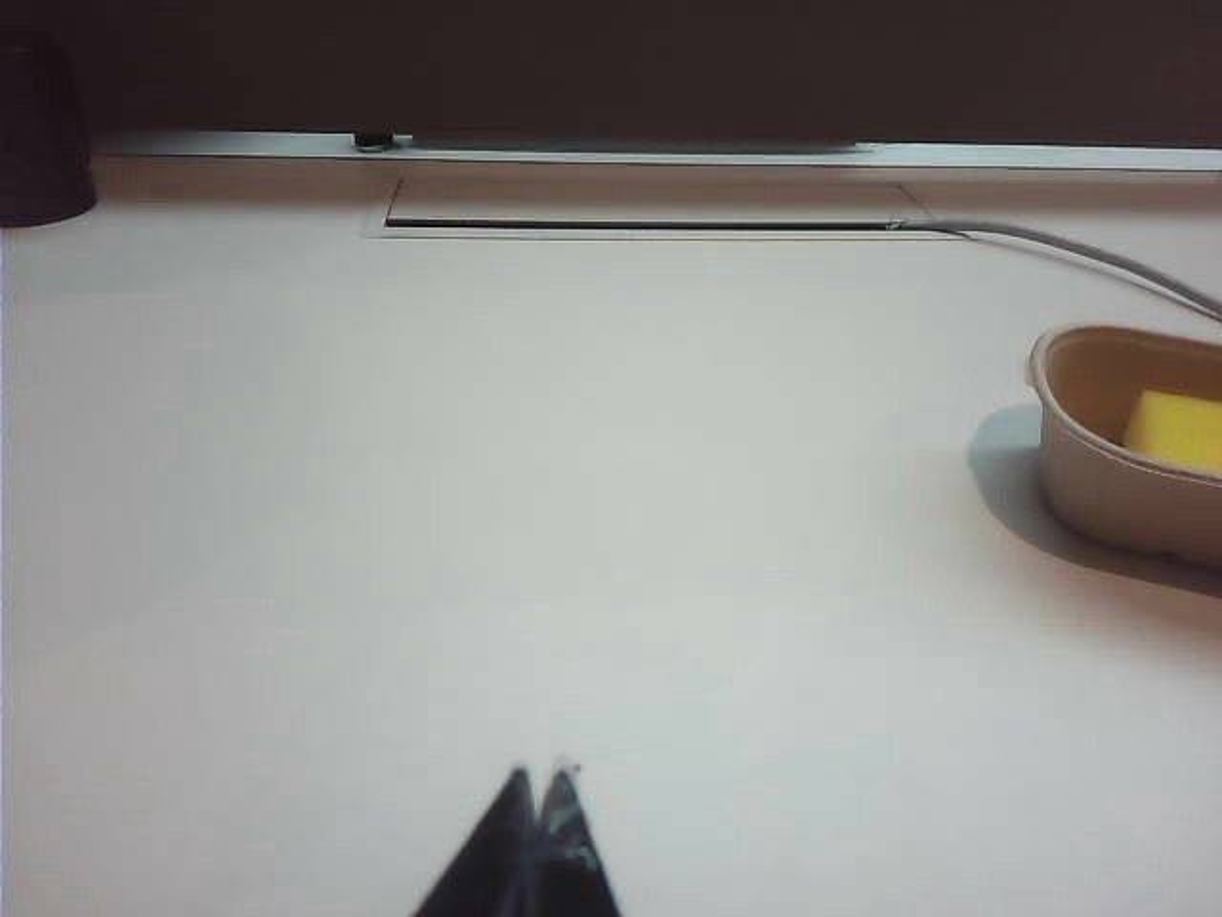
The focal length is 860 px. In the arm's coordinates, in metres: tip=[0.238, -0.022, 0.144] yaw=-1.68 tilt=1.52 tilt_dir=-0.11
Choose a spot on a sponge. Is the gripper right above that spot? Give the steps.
Sponge: at (1179, 430)
Spot straight below the gripper: below the image
Error right in the image ~ 0.217 m
Error up in the image ~ 0.227 m
Image right, in the arm's axes = (cos(yaw), sin(yaw)) = (cos(-1.68), sin(-1.68)) = (-0.109, -0.994)
Image up, in the arm's axes = (-sin(yaw), cos(yaw)) = (0.994, -0.109)
Move = error right * image right + error up * image up = 0.217 * (-0.109, -0.994) + 0.227 * (0.994, -0.109) = (0.202, -0.240) m
Target = tip + move = (0.238, -0.022) + (0.202, -0.240) = (0.440, -0.262) m
Length of the move = sqrt(0.202**2 + (-0.240)**2) = 0.314 m
Lined up (within 0.02 m)? 0.314 >= 0.02, so no
